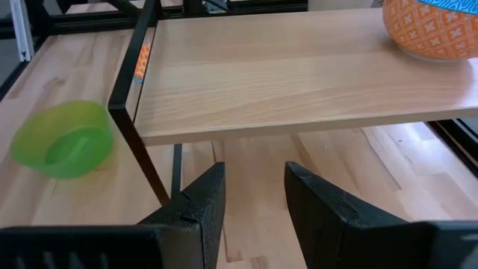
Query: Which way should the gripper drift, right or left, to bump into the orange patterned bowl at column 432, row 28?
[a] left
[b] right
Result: b
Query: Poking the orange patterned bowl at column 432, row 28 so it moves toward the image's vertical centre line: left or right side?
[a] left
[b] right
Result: b
